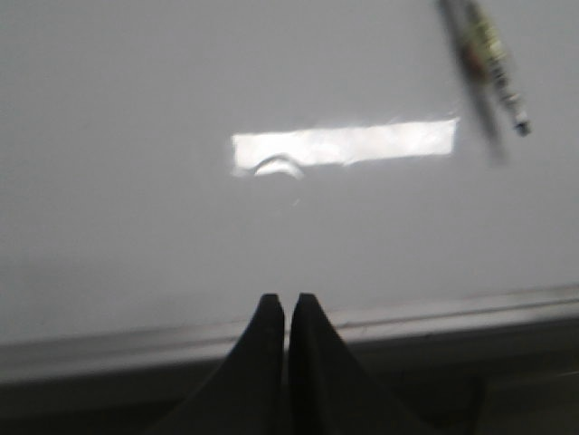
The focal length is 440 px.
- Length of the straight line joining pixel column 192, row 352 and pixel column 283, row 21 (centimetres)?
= 21.8
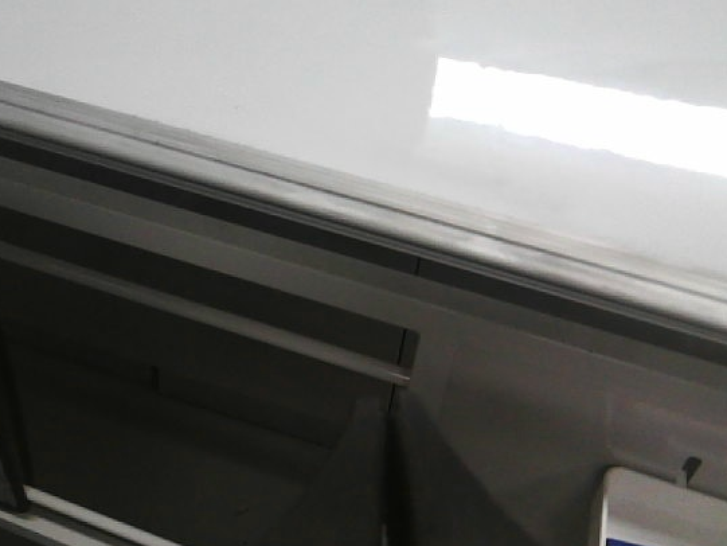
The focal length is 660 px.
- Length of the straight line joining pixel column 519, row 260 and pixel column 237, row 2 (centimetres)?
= 16.1
